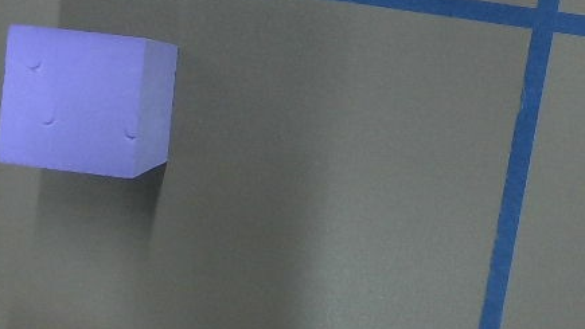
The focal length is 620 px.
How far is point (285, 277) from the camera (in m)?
0.324
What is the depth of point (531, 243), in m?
0.312
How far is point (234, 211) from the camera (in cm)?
32.5
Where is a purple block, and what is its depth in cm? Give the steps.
Position in the image: (88, 97)
Edge pixels: (79, 171), (94, 32)
Size in pixels = sqrt((94 - 79)^2 + (171 - 32)^2) = 140 px
Actual size: about 6.0 cm
Distance = focal length * actual size / size in pixels = 620 * 6.0 / 140 = 26.6 cm
